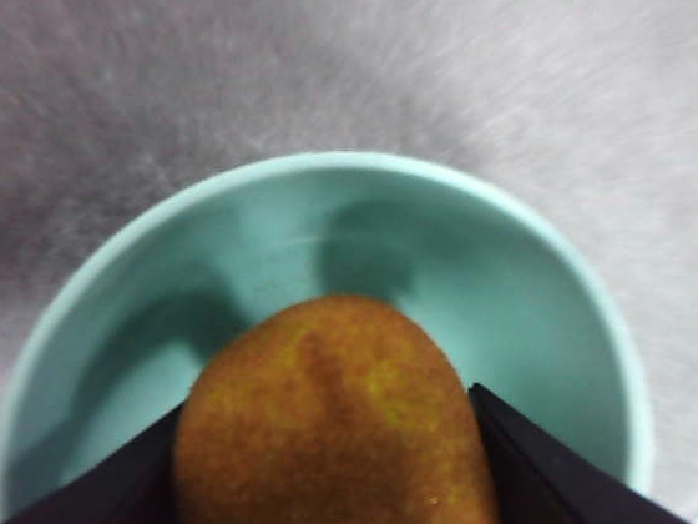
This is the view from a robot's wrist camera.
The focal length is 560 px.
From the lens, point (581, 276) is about 119 millimeters away.
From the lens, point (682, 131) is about 176 millimeters away.
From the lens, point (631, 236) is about 176 millimeters away.
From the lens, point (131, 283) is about 111 millimeters away.
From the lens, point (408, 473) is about 81 millimeters away.
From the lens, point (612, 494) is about 79 millimeters away.
